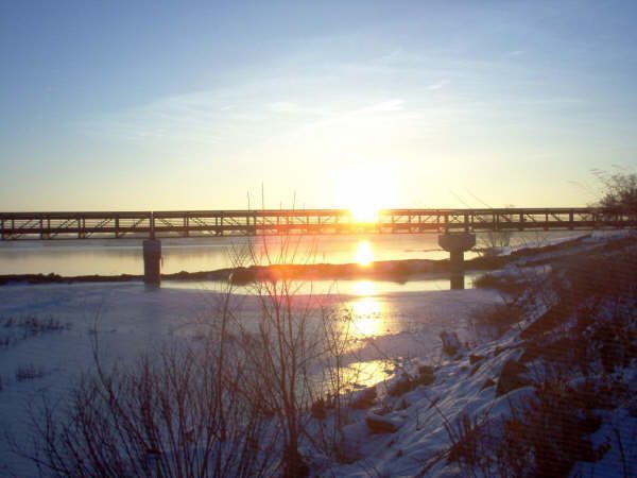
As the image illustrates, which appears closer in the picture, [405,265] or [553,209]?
[405,265]

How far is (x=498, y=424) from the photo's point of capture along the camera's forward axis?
181 inches

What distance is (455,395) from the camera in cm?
648

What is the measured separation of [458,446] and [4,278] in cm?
3753

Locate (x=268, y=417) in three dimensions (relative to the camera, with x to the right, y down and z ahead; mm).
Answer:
(-485, 1721, 5180)

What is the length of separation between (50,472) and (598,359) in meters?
5.58

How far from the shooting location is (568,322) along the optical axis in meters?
6.74

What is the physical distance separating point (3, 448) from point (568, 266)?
8.64 metres

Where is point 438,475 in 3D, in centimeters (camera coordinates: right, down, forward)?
(95, 187, 426)

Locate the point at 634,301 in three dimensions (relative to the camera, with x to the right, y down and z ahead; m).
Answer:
(3.48, 0.68, 5.93)

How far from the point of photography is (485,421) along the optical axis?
468cm

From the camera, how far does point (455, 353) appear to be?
32.5 feet

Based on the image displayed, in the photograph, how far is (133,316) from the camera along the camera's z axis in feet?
60.0

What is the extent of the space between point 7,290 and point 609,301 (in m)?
31.9

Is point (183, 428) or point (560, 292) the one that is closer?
point (183, 428)

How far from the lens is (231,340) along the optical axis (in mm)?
6035

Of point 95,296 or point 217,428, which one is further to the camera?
point 95,296

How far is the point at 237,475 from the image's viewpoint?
4055mm

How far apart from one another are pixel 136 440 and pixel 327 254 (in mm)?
61667

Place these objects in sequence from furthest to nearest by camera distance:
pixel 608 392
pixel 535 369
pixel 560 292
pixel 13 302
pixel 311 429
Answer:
pixel 13 302
pixel 560 292
pixel 311 429
pixel 535 369
pixel 608 392

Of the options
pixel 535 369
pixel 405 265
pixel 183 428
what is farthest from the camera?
pixel 405 265

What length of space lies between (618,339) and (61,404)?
7440mm

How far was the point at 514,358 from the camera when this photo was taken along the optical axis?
6004 millimetres
